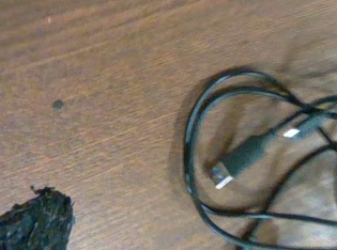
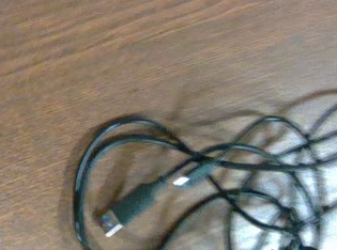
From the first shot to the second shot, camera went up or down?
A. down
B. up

B. up

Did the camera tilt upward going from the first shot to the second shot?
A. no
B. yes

B. yes

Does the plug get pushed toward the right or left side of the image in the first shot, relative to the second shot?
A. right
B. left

A. right

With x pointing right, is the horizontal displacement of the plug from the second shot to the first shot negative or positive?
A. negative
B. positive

B. positive

